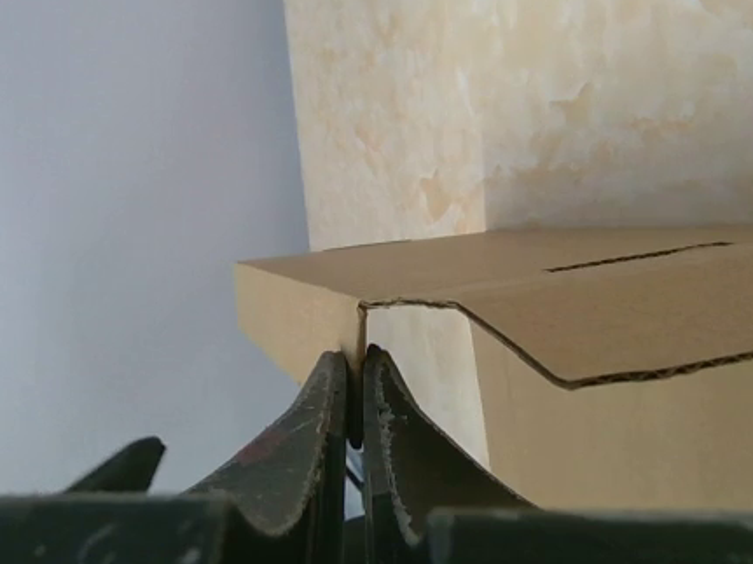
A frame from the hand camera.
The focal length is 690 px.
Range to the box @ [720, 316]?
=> approx. 0.122 m
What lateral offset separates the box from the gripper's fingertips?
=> 0.065 m to the right
